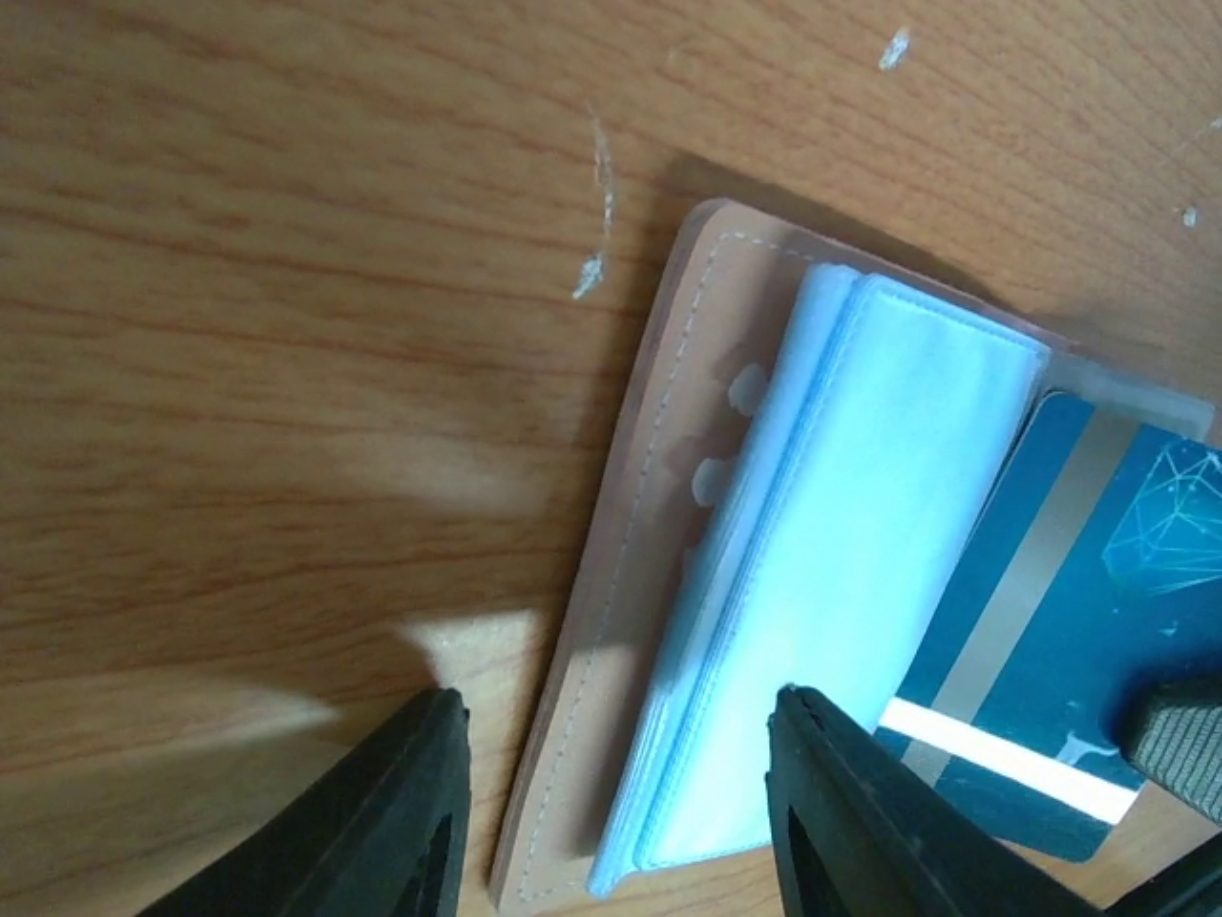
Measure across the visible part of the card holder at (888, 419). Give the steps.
Physical size ≈ 9.4 cm
Opposite edges: (706, 858), (935, 298)
Apparent size = √((935 − 706)² + (858 − 298)²) = 605 px
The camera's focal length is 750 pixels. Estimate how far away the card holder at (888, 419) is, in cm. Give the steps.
Distance from the camera = focal length × physical size ÷ apparent size = 750 × 9.4 ÷ 605 = 11.7 cm
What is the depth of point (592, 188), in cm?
8.2
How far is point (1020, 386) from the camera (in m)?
0.125
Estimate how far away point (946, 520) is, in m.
0.129
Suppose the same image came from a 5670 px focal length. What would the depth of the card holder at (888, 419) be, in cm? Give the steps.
Distance from the camera = focal length × physical size ÷ apparent size = 5670 × 9.4 ÷ 605 = 88.1 cm
